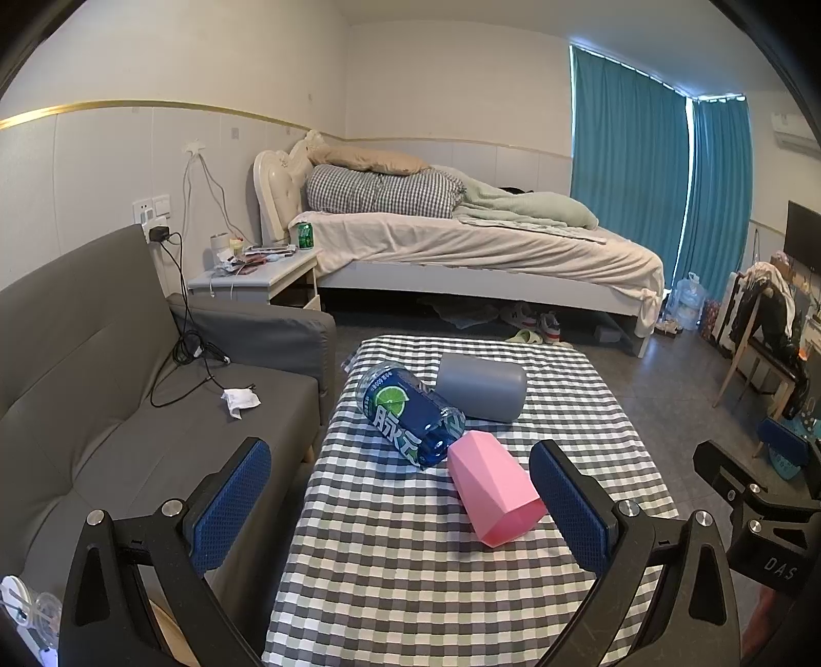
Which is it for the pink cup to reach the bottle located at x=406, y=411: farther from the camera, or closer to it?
farther
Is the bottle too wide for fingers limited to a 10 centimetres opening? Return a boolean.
false
